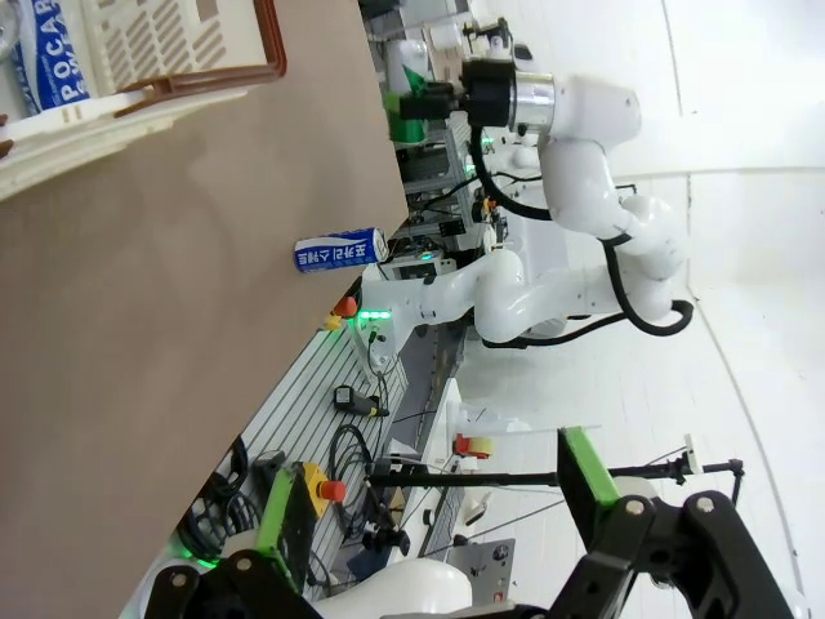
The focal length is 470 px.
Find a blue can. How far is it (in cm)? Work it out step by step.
Position in the image: (353, 248)
Edges: (337, 234), (343, 267)
Size in pixels = √((343 − 337)² + (267 − 234)²) = 34 px
Physical size ≈ 4.9 cm
Depth = focal length × physical size ÷ size in pixels = 470 × 4.9 ÷ 34 = 67.7 cm
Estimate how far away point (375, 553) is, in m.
1.00
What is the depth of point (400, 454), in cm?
128.6
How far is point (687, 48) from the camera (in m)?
2.68
